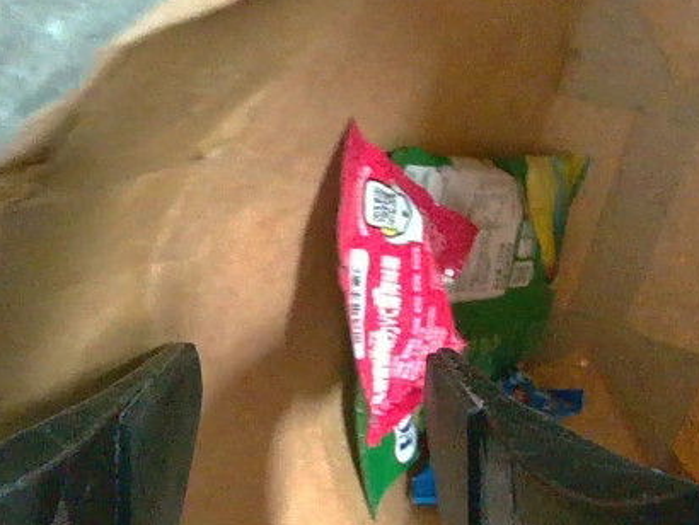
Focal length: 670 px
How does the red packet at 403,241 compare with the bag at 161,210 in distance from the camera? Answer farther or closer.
Farther.
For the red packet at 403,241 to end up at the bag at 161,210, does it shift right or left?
Left.
